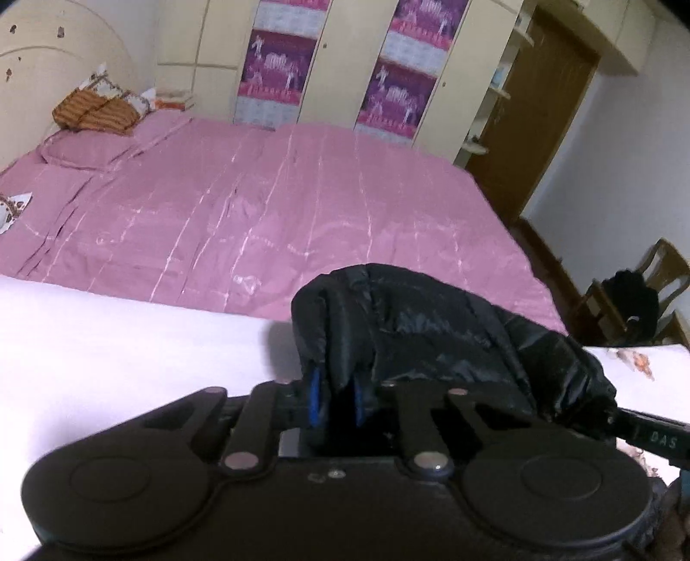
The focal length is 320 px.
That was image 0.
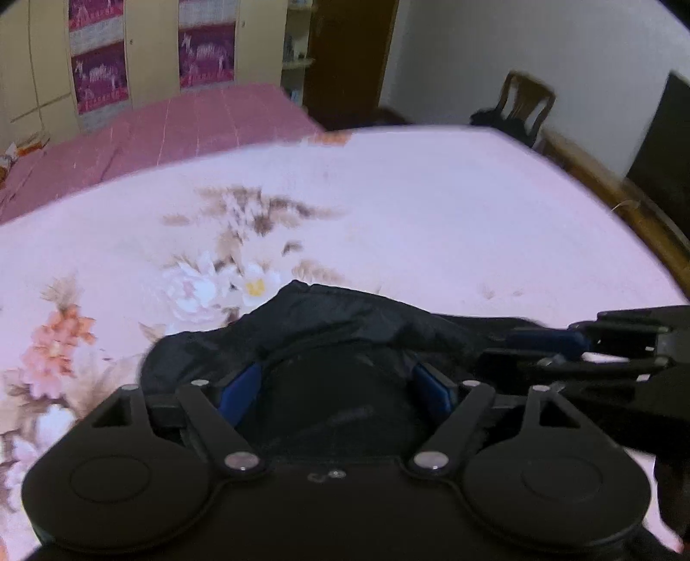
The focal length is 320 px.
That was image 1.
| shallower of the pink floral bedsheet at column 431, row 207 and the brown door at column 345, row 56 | pink floral bedsheet |
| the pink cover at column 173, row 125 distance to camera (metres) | 1.1 |
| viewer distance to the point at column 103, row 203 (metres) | 0.3 |
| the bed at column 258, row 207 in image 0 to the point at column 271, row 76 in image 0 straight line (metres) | 1.3 |
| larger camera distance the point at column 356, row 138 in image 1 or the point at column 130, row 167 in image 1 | point at column 130, row 167 in image 1 |
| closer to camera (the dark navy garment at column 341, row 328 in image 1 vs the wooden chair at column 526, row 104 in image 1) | dark navy garment |
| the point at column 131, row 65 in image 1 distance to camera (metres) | 1.3 |
